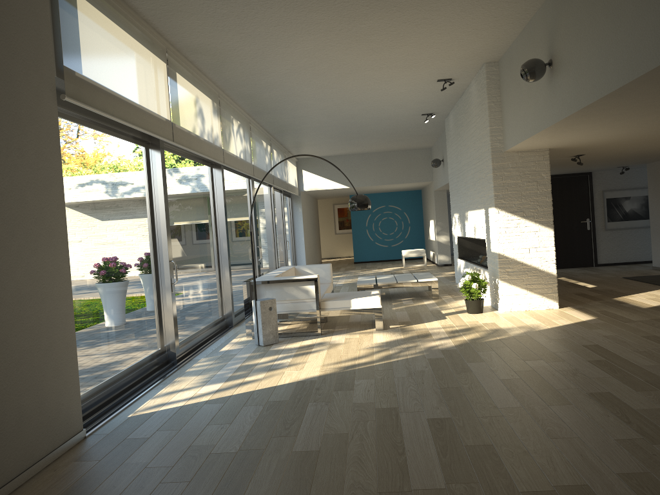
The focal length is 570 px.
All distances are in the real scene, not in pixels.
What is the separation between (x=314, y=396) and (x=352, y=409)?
437mm

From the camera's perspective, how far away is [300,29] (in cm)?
534

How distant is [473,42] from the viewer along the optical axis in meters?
6.11

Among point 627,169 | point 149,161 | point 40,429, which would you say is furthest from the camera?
point 627,169

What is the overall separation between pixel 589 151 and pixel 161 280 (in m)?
5.70

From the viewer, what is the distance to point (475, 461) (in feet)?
9.05

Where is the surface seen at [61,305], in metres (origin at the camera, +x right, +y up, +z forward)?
(-1.57, -0.38, 3.34)

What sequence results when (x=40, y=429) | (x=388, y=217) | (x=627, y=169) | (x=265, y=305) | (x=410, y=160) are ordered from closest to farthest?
(x=40, y=429), (x=265, y=305), (x=627, y=169), (x=410, y=160), (x=388, y=217)

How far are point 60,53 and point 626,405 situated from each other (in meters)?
4.04

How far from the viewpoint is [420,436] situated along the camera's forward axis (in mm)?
3134

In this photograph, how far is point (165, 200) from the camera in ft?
17.8

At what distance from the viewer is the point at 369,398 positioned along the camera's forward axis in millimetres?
3880

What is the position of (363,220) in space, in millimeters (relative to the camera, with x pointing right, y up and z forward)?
(1058, 639, 18224)

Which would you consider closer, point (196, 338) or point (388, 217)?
point (196, 338)

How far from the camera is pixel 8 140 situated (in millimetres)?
2956

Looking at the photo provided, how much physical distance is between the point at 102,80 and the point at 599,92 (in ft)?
11.5

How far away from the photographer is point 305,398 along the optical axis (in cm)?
398

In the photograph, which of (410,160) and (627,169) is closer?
(627,169)

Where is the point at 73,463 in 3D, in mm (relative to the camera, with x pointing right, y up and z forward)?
(-1393, -1209, 3100)

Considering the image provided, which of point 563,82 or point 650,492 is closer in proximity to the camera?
point 650,492

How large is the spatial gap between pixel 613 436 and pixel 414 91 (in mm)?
6117

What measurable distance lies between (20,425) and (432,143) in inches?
475

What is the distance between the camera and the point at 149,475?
2.87 metres
